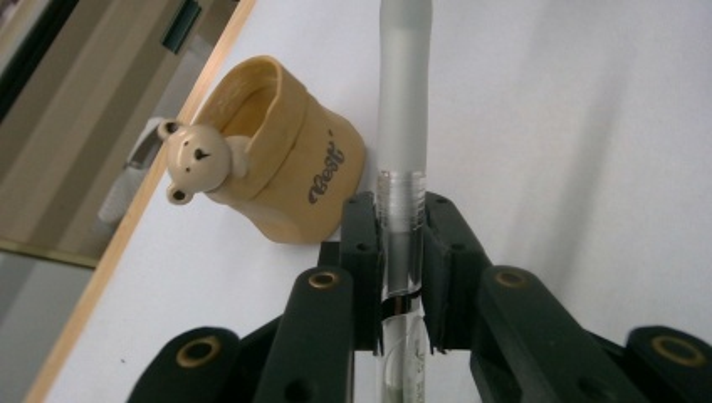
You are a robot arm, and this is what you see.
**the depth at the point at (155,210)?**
The distance from the camera to the point at (155,210) is 36.1 centimetres.

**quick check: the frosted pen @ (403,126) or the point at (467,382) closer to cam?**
The nearer to the camera, of the frosted pen @ (403,126) and the point at (467,382), is the frosted pen @ (403,126).

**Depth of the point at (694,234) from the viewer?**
Along the camera's viewing axis, the point at (694,234) is 12.6 centimetres out.

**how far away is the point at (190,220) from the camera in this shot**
From the look of it, the point at (190,220) is 31.7 centimetres from the camera.

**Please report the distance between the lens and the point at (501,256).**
The distance from the camera to the point at (501,256) is 16.0 centimetres.

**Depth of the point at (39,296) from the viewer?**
The distance from the camera to the point at (39,296) is 112.4 centimetres.

